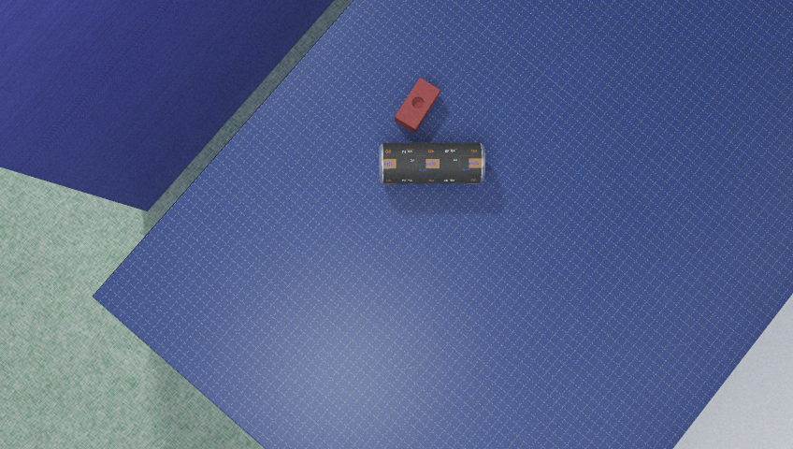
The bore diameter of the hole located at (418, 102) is 0.016 m.
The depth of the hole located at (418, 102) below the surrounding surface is 0.006 m.
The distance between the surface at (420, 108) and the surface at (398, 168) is 0.097 m.
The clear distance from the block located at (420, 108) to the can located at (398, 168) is 0.019 m.
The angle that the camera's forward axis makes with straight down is 6 degrees.
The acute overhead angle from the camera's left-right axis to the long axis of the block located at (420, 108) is 58 degrees.
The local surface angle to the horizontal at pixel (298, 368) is 0 degrees.
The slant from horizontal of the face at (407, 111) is 0 degrees.
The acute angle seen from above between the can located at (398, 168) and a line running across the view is 0 degrees.
